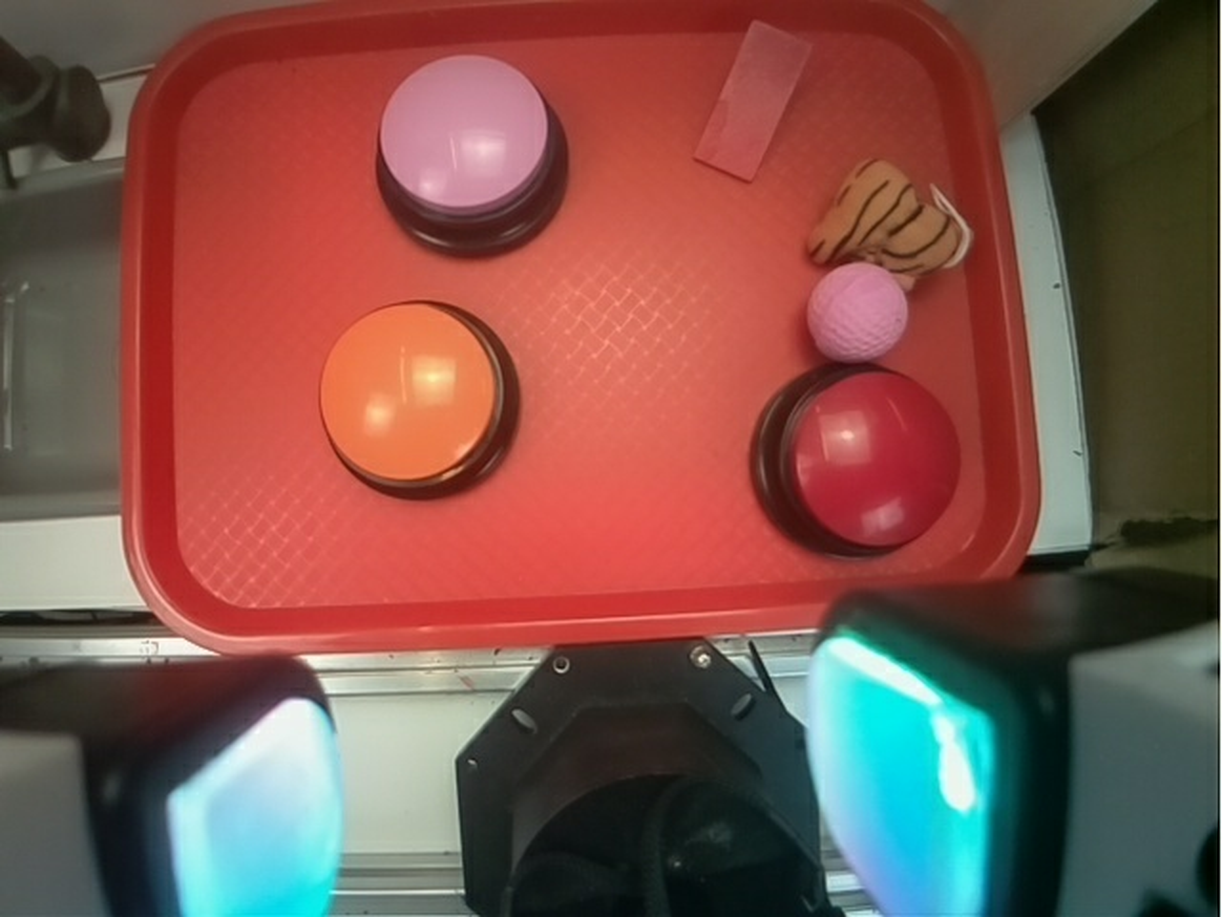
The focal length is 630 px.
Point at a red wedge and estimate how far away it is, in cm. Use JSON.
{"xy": [751, 100], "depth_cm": 28.4}
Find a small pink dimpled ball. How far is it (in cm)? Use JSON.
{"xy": [858, 312], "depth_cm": 25.3}
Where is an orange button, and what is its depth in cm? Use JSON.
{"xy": [411, 394], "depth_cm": 25.6}
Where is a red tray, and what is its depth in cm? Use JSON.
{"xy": [632, 383], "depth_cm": 28.9}
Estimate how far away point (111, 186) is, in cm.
30.2
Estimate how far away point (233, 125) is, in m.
0.29
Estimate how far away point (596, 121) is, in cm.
29.4
